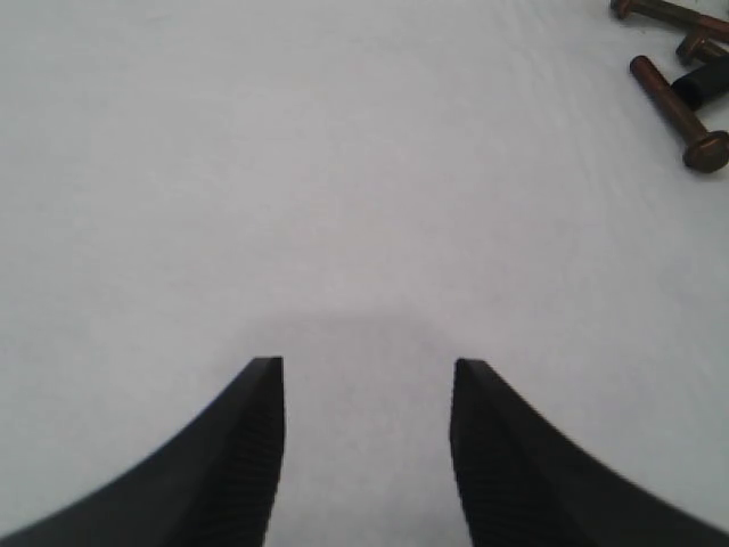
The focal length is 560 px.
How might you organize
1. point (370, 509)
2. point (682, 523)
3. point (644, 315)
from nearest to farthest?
point (682, 523) < point (370, 509) < point (644, 315)

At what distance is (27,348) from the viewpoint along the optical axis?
19.9 centimetres

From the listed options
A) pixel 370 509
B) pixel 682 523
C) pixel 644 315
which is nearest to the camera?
pixel 682 523

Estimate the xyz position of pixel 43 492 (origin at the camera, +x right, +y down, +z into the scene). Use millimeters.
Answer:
(-98, 74, 173)

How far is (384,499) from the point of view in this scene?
0.18 meters

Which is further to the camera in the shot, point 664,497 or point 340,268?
point 340,268

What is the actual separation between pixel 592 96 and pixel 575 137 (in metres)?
0.04

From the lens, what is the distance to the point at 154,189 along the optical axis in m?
0.24

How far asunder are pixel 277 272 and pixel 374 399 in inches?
2.50

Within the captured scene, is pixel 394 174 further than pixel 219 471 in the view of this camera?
Yes

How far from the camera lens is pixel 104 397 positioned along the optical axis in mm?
191

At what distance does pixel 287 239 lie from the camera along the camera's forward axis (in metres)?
0.23

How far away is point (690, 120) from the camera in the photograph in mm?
265

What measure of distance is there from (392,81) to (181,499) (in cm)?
25.8

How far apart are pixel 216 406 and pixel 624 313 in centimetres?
18.0

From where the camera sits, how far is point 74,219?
9.13 inches

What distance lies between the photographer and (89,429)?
0.605ft

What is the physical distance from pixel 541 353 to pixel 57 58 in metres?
0.27

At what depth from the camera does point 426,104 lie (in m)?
0.29

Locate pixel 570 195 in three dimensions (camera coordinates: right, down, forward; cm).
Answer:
(9.3, -2.4, 25.6)

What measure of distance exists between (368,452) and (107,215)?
0.14 meters

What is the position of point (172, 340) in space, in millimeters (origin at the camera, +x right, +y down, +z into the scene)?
(-70, 33, 204)
